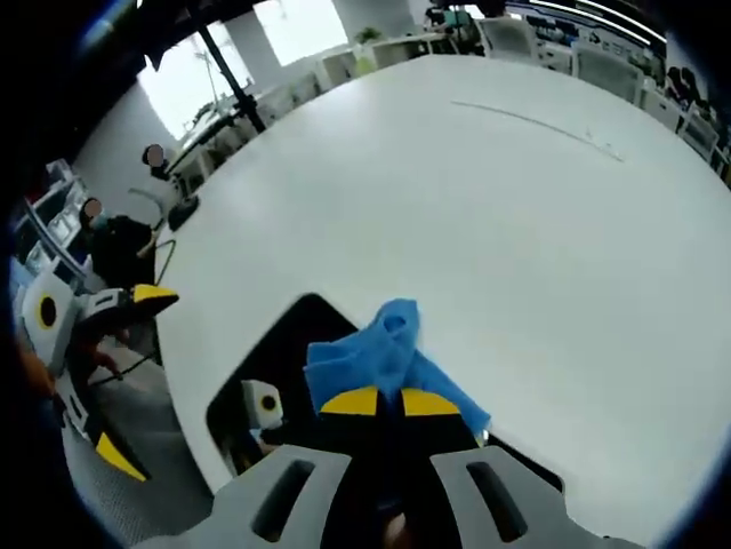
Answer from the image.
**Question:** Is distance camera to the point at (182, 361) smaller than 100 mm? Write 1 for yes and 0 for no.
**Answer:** 0

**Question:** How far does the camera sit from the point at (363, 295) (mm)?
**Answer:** 173 mm

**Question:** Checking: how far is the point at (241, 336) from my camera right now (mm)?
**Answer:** 185 mm

